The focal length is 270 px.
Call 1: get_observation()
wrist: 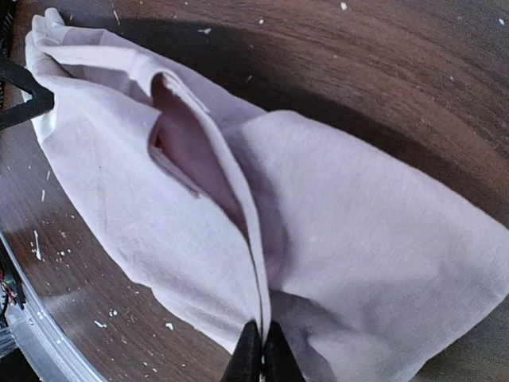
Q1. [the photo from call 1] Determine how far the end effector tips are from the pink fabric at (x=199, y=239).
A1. Around 4.3 centimetres.

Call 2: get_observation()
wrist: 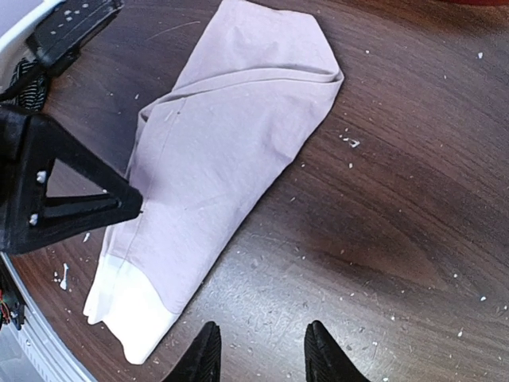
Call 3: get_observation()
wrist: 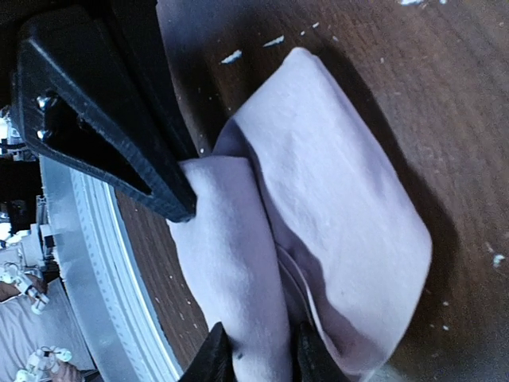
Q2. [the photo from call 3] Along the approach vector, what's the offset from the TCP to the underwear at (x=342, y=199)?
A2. Around 0.7 centimetres.

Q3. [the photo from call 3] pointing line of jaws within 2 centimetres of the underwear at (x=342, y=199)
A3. No.

